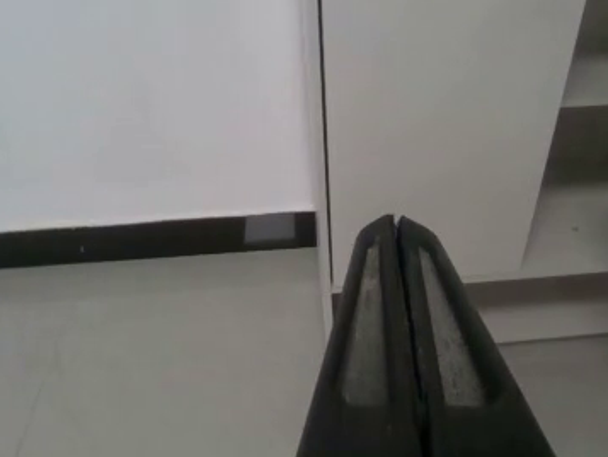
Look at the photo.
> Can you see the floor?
yes
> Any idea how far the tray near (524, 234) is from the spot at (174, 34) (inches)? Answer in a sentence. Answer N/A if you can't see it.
N/A
